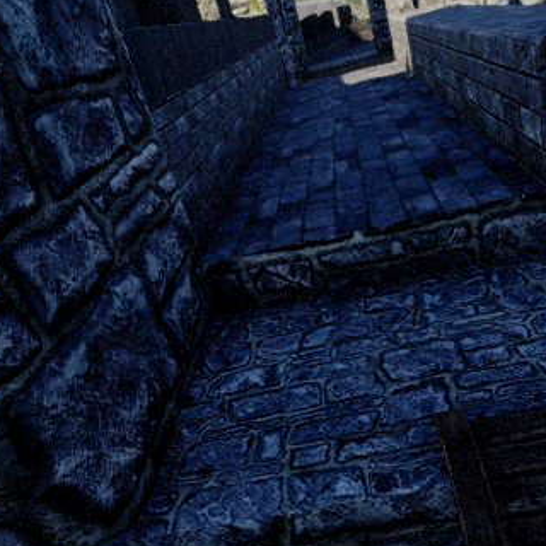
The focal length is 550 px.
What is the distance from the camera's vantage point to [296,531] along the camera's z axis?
2.57m

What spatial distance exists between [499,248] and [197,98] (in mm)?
3072

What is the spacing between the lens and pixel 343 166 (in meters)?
5.60

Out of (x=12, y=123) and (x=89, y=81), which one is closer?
(x=12, y=123)

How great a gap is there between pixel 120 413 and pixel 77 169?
119 centimetres

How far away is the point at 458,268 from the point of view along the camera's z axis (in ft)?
12.9

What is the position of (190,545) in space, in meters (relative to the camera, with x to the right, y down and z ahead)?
(-0.36, 1.25, 2.66)

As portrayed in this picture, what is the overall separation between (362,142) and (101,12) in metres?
3.58

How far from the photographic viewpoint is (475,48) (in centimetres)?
479

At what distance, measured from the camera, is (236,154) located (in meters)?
6.25

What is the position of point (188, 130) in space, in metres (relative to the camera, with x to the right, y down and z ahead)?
(-0.70, -1.23, 4.71)

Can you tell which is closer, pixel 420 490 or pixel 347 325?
pixel 420 490

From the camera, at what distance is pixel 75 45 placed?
2.98 m

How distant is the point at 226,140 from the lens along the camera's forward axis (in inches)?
233

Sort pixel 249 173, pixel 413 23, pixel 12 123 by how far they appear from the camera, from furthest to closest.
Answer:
pixel 413 23, pixel 249 173, pixel 12 123

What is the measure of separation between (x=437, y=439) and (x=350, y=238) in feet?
5.60

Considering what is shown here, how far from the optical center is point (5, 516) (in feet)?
7.43

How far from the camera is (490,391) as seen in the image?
109 inches

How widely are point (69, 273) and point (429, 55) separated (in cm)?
665

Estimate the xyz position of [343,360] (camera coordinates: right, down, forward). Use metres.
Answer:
(0.45, 0.53, 3.38)

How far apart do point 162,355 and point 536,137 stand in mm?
2893

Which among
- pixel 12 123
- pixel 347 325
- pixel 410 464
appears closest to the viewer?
pixel 12 123

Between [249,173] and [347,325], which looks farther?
[249,173]
